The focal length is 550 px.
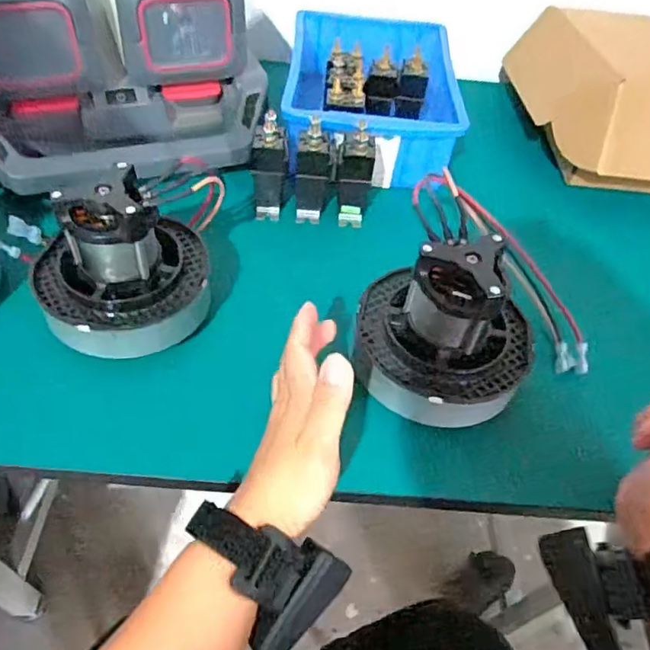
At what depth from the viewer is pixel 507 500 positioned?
40.5 cm

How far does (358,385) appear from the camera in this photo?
1.307ft

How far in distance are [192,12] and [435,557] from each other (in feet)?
3.185

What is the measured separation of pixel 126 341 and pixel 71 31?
26.9 centimetres

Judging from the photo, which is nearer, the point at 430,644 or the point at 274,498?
the point at 274,498

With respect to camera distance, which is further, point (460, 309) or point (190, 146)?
point (190, 146)

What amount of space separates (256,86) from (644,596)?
517 millimetres

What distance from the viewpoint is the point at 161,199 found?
0.382 metres

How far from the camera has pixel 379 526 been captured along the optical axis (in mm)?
1159

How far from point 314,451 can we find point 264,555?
2.30 inches

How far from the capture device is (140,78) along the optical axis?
1.706ft

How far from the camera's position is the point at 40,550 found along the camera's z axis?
932 millimetres

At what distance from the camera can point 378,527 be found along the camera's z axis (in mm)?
1158

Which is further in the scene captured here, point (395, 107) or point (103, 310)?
point (395, 107)

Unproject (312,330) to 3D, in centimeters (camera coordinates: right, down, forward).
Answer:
(-0.9, 0.4, 35.1)

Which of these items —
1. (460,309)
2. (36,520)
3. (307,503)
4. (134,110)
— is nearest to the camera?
(307,503)

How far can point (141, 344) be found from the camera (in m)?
0.398

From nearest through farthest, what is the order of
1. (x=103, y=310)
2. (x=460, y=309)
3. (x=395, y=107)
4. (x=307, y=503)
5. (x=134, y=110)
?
1. (x=307, y=503)
2. (x=460, y=309)
3. (x=103, y=310)
4. (x=134, y=110)
5. (x=395, y=107)

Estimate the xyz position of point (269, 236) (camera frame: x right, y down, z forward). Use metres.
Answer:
(-0.053, -0.083, 0.524)

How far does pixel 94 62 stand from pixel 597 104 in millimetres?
464

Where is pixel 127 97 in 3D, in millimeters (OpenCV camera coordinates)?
(-185, -212, 522)

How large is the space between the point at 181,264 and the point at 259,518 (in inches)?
8.48

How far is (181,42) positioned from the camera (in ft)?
1.648
